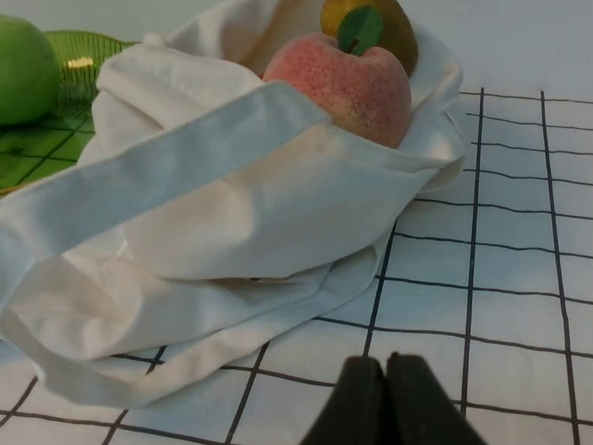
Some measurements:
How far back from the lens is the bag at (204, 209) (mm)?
291 millimetres
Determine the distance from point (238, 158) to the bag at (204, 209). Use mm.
37 millimetres
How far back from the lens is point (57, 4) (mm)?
596 millimetres
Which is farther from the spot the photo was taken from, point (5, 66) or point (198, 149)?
Point (5, 66)
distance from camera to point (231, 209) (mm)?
290 millimetres
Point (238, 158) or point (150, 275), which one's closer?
Point (238, 158)
